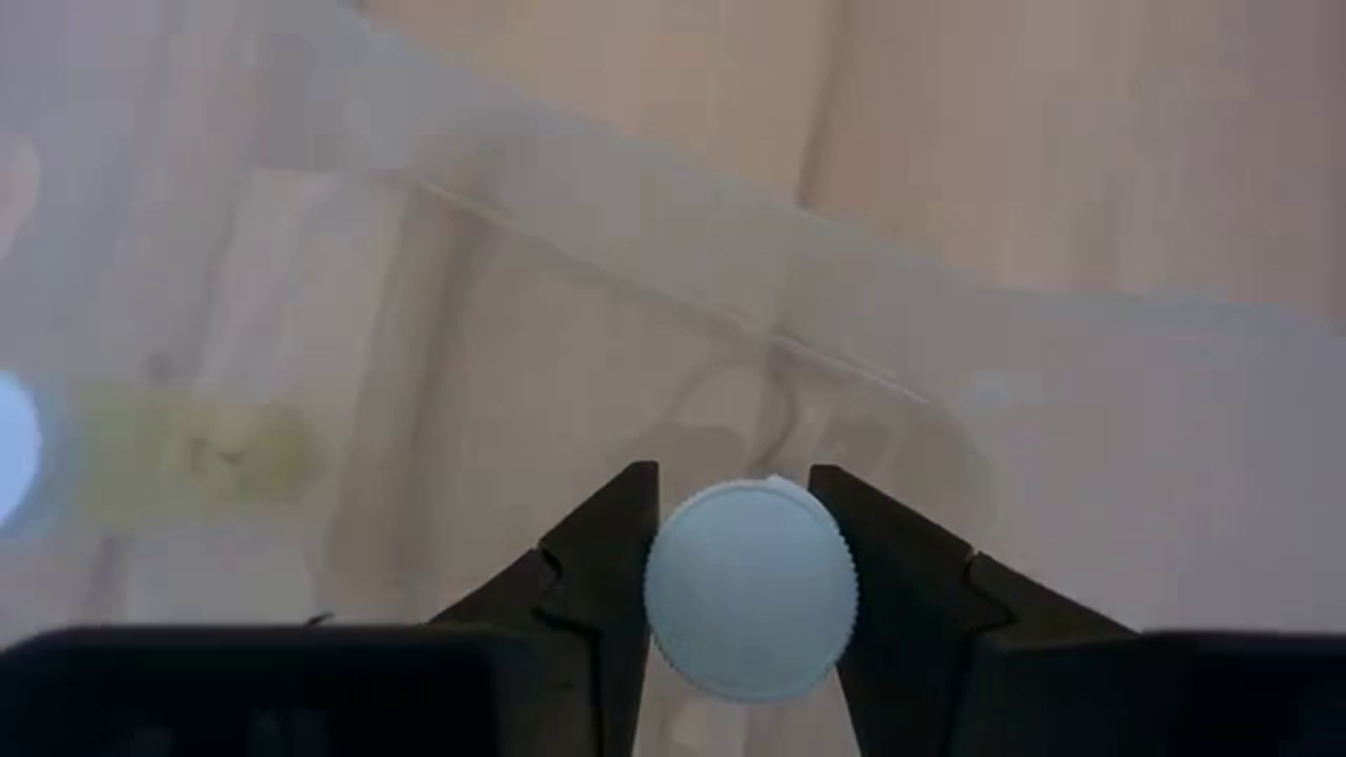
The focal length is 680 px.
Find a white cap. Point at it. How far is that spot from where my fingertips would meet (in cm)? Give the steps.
Where the fingertips would meet: pixel (741, 504), depth: about 11.0 cm
White cap: pixel (749, 570), depth: about 8.2 cm
Ahead = object depth - fingertip depth = 8.2 - 11.0 = -2.8 cm
Right of the fingertips: about -0.2 cm
Down from the fingertips: about 0.3 cm
Total distance = sqrt(ahead^2 + right^2 + down^2) = sqrt((-2.8)^2 + (-0.2)^2 + 0.3^2) = 2.8 cm
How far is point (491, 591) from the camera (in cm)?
6.5
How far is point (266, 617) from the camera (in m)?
0.155
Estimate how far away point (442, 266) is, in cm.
16.4
